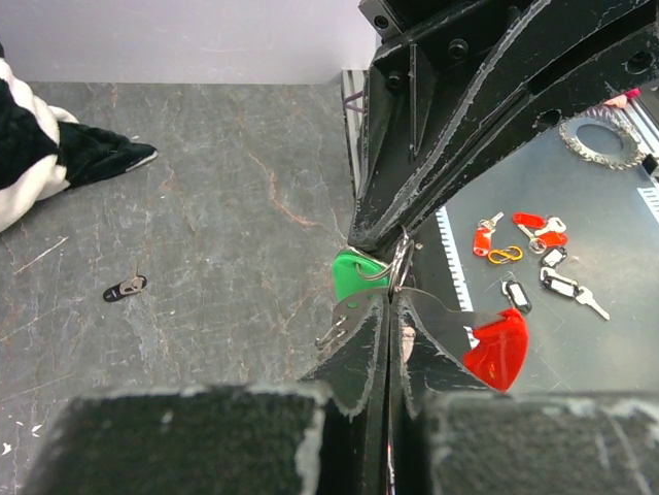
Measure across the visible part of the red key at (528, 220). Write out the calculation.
Actual size ≈ 5.0 cm
Endpoints: (512, 216), (545, 224)
Size in pixels = √((545 - 512)² + (224 - 216)²) = 34 px
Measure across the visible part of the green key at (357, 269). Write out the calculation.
Actual size ≈ 1.8 cm
Endpoints: (334, 277), (380, 262)
Size in pixels = √((380 - 334)² + (277 - 262)²) = 48 px
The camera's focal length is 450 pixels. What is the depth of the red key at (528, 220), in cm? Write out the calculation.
Distance from the camera = focal length · actual size / size in pixels = 450 · 5.0 / 34 = 66.2 cm
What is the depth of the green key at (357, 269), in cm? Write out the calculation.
Distance from the camera = focal length · actual size / size in pixels = 450 · 1.8 / 48 = 16.9 cm
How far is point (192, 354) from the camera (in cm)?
48.4
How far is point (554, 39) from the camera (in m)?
0.136
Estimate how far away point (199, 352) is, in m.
0.487
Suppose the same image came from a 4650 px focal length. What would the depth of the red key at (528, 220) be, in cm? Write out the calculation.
Distance from the camera = focal length · actual size / size in pixels = 4650 · 5.0 / 34 = 683.8 cm
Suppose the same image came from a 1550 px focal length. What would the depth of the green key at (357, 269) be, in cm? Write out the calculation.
Distance from the camera = focal length · actual size / size in pixels = 1550 · 1.8 / 48 = 58.1 cm
